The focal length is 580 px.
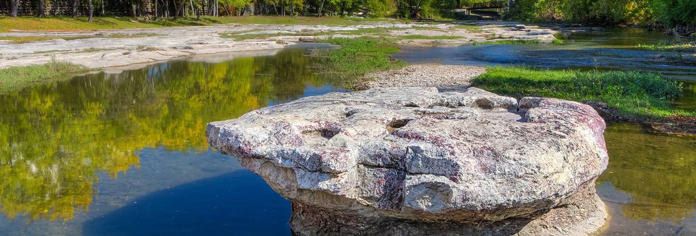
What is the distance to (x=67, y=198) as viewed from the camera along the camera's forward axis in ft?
27.1

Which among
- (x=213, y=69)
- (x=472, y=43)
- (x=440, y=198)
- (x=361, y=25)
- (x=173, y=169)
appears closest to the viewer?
(x=440, y=198)

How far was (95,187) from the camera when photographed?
344 inches

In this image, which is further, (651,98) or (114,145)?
(651,98)

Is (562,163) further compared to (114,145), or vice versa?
(114,145)

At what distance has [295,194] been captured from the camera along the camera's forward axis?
6176 mm

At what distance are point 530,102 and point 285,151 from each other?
12.8 ft

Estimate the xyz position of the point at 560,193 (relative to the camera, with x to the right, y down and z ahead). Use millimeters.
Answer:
(2099, 746, 5676)

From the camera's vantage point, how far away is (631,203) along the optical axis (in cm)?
795

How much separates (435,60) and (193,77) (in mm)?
12009

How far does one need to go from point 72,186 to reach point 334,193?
5083 millimetres

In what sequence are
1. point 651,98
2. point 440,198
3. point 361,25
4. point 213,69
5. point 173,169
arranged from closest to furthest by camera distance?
point 440,198 < point 173,169 < point 651,98 < point 213,69 < point 361,25

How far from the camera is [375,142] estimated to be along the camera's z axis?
6.04m

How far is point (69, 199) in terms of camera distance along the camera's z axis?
8227 millimetres

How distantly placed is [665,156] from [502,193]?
6509 mm

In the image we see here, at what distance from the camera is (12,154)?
10641mm

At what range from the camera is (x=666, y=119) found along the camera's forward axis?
520 inches

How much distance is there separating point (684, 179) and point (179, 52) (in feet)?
87.7

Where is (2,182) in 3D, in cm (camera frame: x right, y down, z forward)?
(-542, 101, 902)

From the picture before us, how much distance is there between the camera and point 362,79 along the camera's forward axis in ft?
68.1

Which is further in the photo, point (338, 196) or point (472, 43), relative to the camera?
point (472, 43)

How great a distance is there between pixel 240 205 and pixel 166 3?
56061mm

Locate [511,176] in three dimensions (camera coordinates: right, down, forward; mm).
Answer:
(1566, 563, 5516)
